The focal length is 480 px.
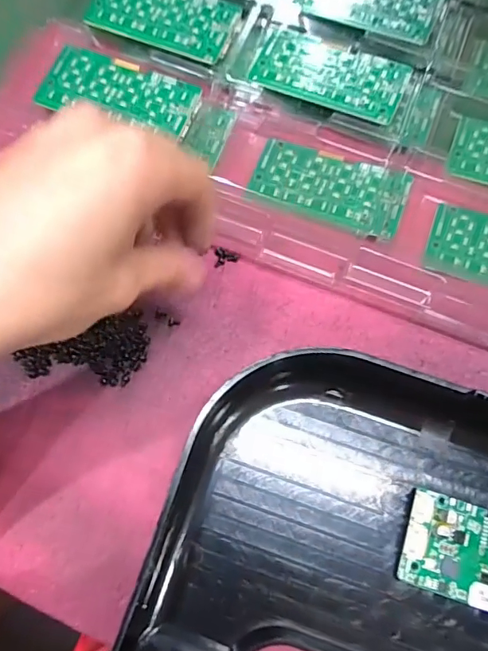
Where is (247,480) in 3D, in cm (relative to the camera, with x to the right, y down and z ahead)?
(0.2, 8.2, 24.8)

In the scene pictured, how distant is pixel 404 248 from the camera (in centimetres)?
30.2

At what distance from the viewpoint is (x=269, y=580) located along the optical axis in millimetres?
237

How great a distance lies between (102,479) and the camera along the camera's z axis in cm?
24.7

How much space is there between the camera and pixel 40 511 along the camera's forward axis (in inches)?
9.42

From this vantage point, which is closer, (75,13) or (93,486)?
(93,486)

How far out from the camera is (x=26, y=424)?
253 millimetres

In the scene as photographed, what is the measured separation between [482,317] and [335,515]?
0.145 meters

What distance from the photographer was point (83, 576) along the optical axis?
229 millimetres

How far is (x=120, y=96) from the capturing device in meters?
0.301

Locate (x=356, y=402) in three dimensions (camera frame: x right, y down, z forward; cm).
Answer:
(6.2, 4.4, 26.8)

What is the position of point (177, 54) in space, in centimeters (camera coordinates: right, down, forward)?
(-4.3, -17.0, 31.7)

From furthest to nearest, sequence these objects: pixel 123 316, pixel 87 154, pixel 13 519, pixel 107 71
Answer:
pixel 107 71 > pixel 123 316 > pixel 13 519 > pixel 87 154

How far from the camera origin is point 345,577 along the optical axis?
24.0cm

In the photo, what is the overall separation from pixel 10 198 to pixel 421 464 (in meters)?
0.231

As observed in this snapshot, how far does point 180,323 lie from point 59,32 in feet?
0.682

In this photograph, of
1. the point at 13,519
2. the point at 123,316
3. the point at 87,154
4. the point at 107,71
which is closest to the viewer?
the point at 87,154

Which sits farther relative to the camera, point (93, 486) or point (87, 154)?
point (93, 486)

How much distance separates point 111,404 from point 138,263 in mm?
104

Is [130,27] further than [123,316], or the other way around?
[130,27]

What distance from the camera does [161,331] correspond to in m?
0.277

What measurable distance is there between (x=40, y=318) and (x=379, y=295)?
0.666 ft

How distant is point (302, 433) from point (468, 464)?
3.56 inches
